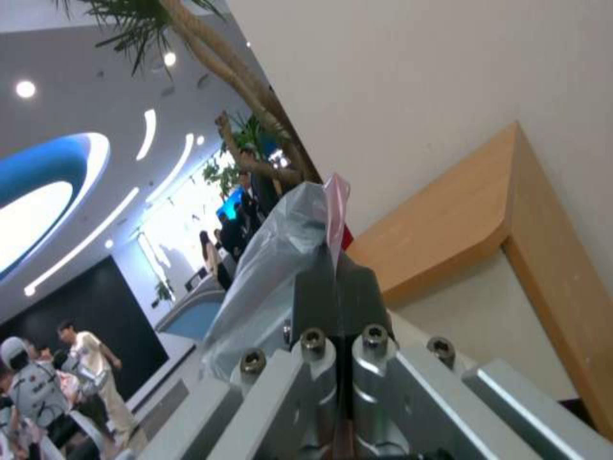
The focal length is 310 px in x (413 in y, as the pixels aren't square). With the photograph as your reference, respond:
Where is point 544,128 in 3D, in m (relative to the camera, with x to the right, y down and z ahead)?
(0.448, -0.144, 0.574)

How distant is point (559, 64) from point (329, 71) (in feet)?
1.466

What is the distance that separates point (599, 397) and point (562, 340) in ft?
0.220

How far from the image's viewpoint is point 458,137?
65.3 centimetres

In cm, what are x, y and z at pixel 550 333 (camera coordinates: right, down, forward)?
(26.7, 8.4, 33.4)

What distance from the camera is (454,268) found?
355 mm

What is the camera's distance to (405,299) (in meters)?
0.406

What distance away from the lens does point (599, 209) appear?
575 mm

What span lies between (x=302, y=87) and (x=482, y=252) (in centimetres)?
59.0

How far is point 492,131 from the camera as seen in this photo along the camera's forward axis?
615 mm

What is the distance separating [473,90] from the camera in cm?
61.2

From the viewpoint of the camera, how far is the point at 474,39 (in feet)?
1.915

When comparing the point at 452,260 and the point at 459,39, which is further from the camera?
the point at 459,39

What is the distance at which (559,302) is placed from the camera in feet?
1.174

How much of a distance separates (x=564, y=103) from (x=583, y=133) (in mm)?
55

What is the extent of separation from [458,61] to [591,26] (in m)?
0.195

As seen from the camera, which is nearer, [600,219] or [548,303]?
[548,303]

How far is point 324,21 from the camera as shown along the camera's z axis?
716mm

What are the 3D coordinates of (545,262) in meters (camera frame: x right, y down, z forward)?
(0.295, 0.029, 0.377)

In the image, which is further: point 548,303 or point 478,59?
point 478,59

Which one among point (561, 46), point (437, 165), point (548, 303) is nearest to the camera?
point (548, 303)

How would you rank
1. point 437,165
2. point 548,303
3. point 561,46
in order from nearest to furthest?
point 548,303, point 561,46, point 437,165

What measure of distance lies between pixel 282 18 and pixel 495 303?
0.676 m
